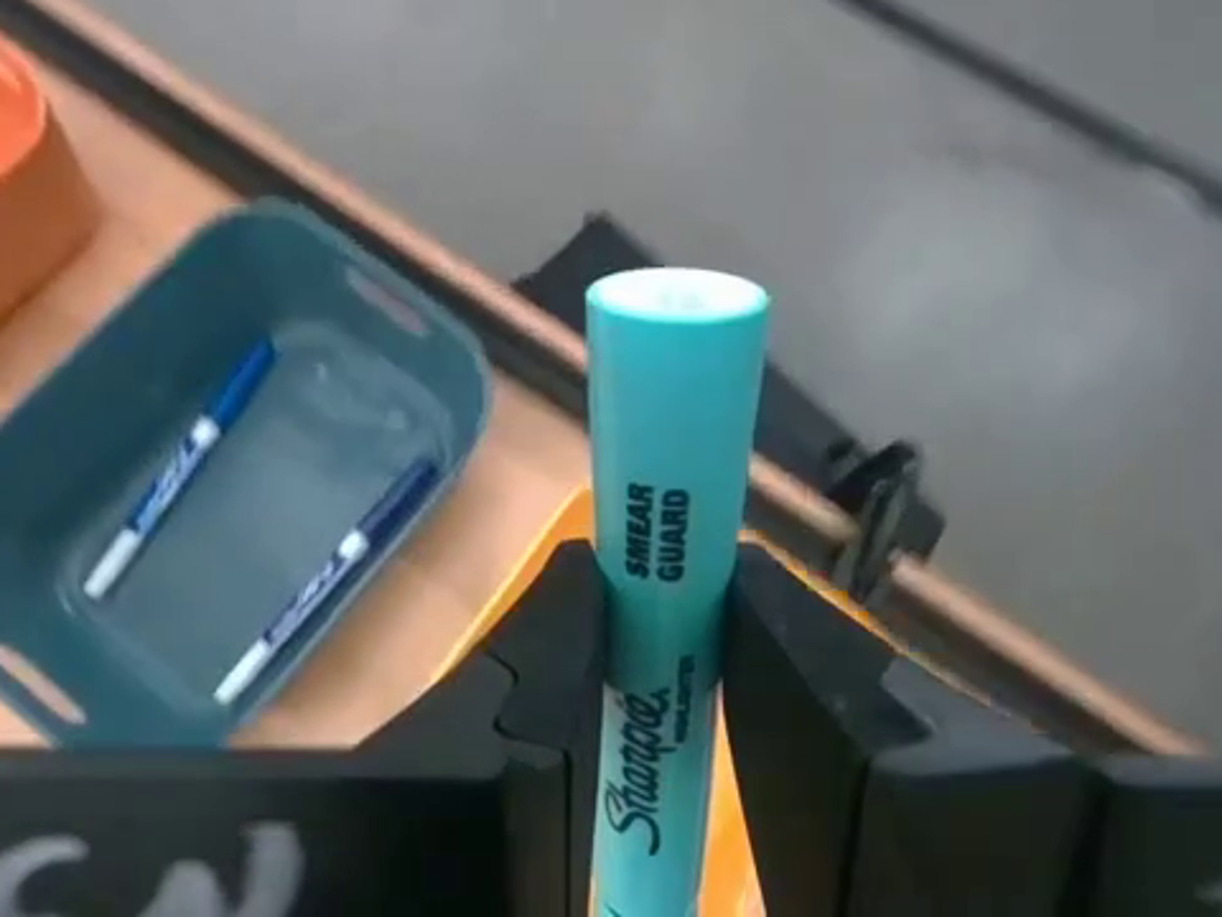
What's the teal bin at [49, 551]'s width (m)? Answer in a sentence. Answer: The teal bin at [49, 551] measures 0.146m across.
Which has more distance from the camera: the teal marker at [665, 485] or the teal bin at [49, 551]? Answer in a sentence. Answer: As for the teal bin at [49, 551] and the teal marker at [665, 485], the farther away is the teal bin.
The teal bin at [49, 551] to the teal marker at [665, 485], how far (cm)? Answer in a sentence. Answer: Between the teal bin at [49, 551] and the teal marker at [665, 485], the distance is 35.4cm.
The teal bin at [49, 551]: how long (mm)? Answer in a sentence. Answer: The length of the teal bin at [49, 551] is about 206mm.
